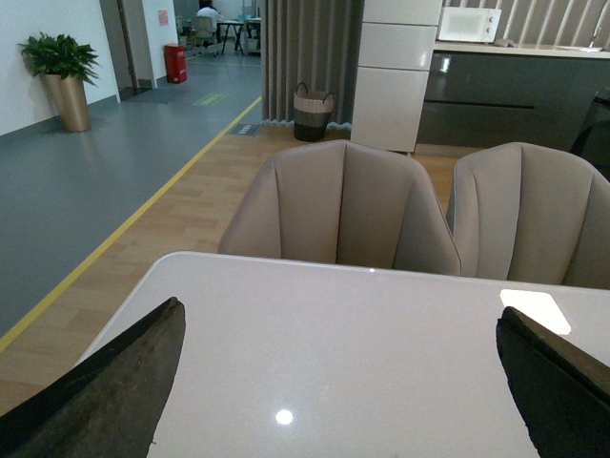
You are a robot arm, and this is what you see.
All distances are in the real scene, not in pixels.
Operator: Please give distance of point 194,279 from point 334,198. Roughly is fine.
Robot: 32 cm
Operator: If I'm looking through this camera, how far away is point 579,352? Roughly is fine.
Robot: 8 cm
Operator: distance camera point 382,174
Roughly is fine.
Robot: 76 cm
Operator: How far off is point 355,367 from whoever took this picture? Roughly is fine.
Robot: 52 cm
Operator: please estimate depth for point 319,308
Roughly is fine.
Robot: 63 cm
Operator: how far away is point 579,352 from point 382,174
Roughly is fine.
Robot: 70 cm
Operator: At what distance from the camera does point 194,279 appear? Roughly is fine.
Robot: 69 cm
